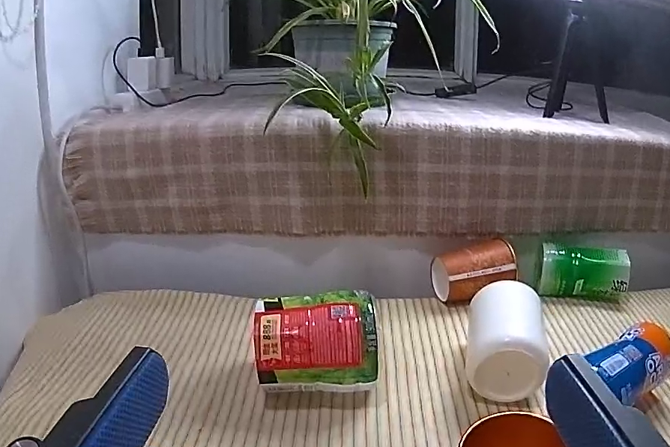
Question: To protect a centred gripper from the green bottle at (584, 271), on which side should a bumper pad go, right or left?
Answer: right

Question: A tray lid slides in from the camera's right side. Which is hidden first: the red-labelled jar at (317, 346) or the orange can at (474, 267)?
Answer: the orange can

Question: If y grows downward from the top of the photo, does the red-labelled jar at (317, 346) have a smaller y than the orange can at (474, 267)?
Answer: no

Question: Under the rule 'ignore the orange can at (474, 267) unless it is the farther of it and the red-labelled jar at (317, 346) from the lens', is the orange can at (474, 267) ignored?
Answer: no

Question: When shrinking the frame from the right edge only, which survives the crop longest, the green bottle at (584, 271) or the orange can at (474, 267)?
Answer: the orange can

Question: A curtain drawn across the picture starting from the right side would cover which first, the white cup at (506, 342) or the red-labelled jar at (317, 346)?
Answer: the white cup

